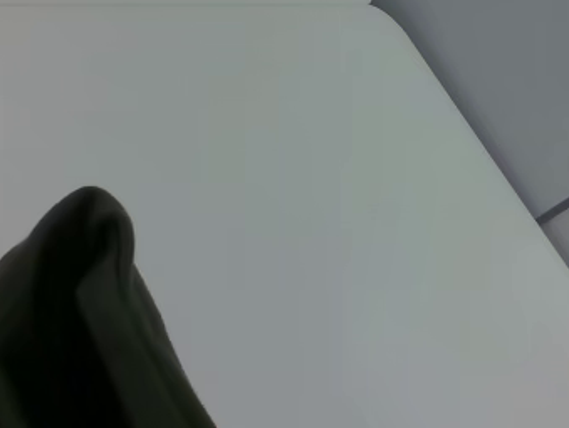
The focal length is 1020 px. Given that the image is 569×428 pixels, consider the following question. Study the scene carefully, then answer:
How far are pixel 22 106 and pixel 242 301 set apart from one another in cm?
12.4

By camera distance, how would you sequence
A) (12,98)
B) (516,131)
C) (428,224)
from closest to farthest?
(12,98), (428,224), (516,131)

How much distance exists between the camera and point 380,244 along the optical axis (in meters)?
0.542

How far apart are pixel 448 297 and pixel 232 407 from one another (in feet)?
0.633

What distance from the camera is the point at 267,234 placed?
1.573ft

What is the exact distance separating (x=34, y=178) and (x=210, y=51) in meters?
0.166

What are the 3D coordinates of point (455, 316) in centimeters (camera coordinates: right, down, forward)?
(9.1, 5.4, 55.3)

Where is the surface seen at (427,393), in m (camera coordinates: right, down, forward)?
(0.068, 0.085, 0.497)

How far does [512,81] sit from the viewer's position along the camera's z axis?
0.691m

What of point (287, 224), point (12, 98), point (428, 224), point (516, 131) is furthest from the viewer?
point (516, 131)

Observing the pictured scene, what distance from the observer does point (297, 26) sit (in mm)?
614

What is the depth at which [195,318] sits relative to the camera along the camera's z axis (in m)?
0.415

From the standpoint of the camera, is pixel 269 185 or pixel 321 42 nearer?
pixel 269 185

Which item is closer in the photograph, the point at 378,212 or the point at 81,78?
the point at 81,78

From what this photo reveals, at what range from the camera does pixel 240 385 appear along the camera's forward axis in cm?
41.3

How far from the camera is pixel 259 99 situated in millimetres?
538

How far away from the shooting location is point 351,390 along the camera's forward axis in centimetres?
45.9

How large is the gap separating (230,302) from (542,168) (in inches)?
12.91

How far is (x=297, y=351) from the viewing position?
448 mm

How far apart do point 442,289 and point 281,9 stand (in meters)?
0.192

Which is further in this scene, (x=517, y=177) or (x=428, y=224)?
(x=517, y=177)

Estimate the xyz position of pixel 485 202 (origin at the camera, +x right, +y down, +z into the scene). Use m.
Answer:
(0.127, -0.008, 0.653)

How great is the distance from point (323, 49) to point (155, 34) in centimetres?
14.5
